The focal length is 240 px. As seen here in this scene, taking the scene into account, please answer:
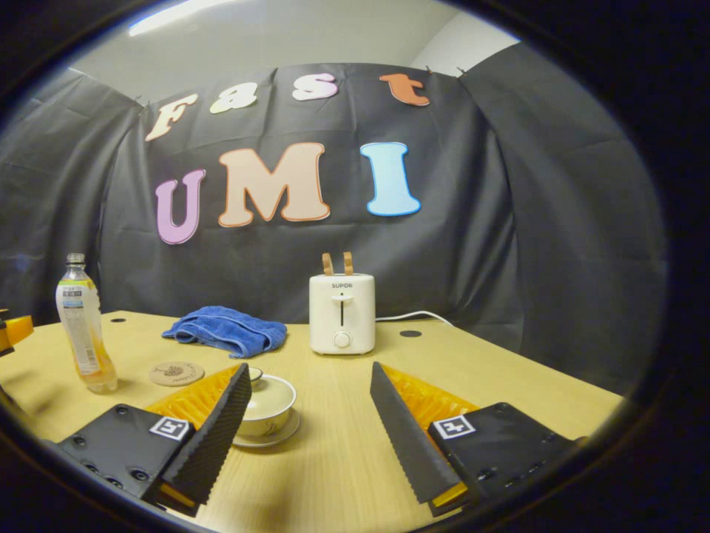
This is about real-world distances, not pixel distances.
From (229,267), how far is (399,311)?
60.8 cm

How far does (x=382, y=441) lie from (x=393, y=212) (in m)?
0.716

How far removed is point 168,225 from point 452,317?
1.162 meters

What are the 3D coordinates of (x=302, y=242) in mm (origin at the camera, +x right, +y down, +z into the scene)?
(-172, -90, 756)

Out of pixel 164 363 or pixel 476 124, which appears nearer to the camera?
pixel 164 363

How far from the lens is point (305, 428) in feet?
0.639

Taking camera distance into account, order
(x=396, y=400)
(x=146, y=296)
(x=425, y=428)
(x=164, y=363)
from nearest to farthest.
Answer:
(x=425, y=428) < (x=396, y=400) < (x=164, y=363) < (x=146, y=296)

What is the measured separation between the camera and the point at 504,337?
77.5 cm

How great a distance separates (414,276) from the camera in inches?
29.85

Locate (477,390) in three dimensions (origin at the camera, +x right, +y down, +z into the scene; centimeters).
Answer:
(18.6, 19.5, 26.4)

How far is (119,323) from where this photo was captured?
44.1cm

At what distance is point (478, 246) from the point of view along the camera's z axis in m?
0.762

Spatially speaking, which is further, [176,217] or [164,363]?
[176,217]

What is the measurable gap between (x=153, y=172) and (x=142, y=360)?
0.969 metres

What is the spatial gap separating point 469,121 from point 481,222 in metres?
0.512

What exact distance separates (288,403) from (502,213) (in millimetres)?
936

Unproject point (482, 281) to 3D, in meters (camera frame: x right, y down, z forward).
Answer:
(0.471, 0.059, 0.777)

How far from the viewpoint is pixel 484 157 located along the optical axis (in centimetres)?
75.0

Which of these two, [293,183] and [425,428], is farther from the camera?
[293,183]

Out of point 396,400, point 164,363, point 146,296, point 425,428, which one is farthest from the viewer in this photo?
point 146,296

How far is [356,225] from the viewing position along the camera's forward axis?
0.768 metres

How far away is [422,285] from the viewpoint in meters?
0.762

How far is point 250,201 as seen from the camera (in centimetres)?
72.2
